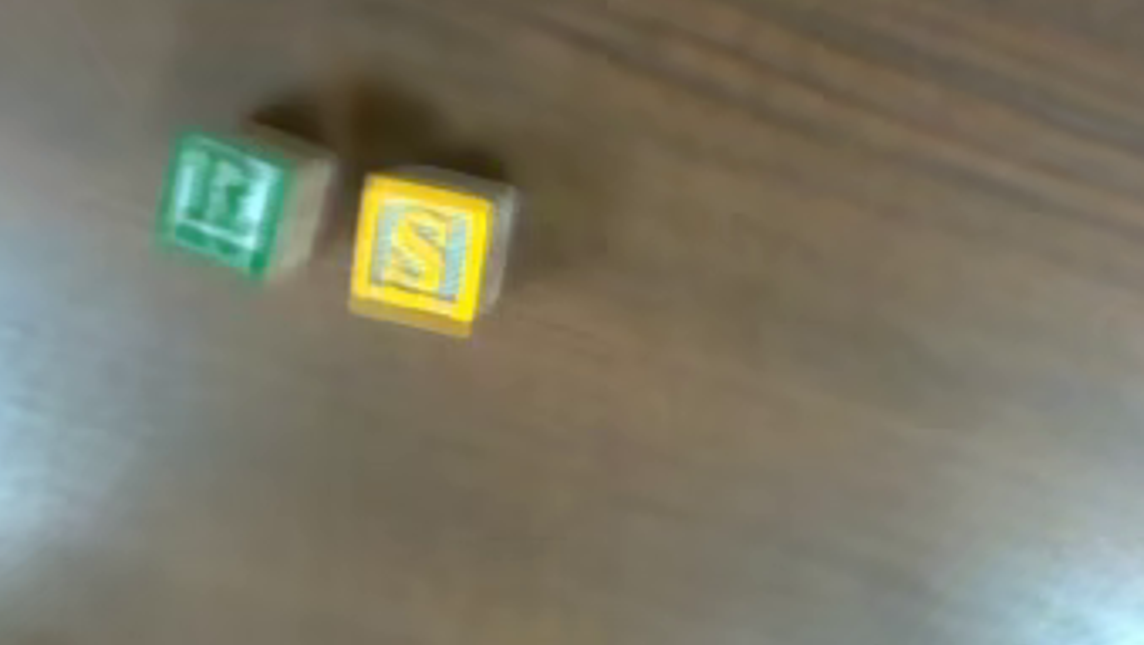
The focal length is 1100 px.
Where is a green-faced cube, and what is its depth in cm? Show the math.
Position in the image: (251, 180)
Endpoints: (171, 177), (320, 221)
Apparent size = √((320 - 171)² + (221 - 177)²) = 155 px
Physical size ≈ 3.8 cm
Depth = focal length · physical size / apparent size = 1100 · 3.8 / 155 = 27.0 cm
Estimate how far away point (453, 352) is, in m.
0.30
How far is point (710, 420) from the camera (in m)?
0.30
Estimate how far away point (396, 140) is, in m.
0.29
